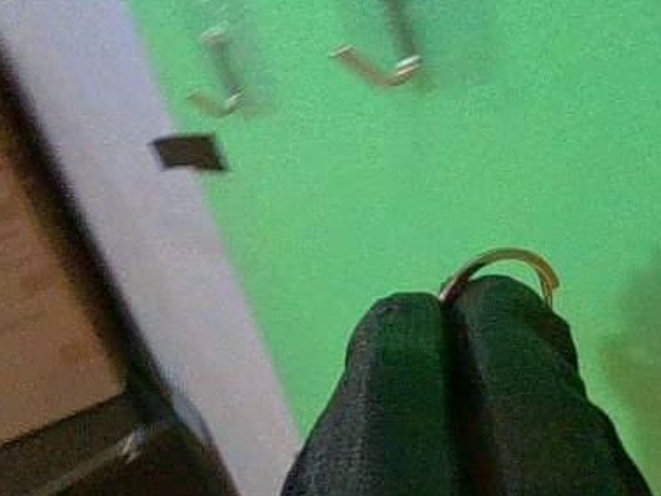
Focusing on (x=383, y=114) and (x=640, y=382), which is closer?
(x=640, y=382)

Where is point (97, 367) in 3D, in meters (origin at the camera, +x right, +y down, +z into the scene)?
(-0.230, 0.118, 0.723)

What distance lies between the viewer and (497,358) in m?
0.07

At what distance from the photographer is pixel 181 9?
0.837 ft

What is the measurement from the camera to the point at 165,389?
743 mm

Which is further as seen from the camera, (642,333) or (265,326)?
(265,326)

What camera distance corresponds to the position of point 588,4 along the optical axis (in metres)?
0.11

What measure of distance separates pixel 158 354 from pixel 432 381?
68.3 cm

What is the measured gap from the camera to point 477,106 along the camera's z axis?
140 millimetres

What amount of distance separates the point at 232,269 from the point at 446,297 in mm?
272

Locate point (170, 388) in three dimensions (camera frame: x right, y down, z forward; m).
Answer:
(-0.161, 0.143, 0.739)

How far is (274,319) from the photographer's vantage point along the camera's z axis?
1.080ft

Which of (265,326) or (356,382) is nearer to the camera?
(356,382)

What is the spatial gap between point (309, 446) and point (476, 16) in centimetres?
9.1

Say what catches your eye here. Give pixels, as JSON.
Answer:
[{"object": "key ring", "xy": [505, 269]}]

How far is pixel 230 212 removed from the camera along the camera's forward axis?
0.31 m

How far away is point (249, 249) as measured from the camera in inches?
12.29

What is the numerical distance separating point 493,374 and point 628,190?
0.06 meters
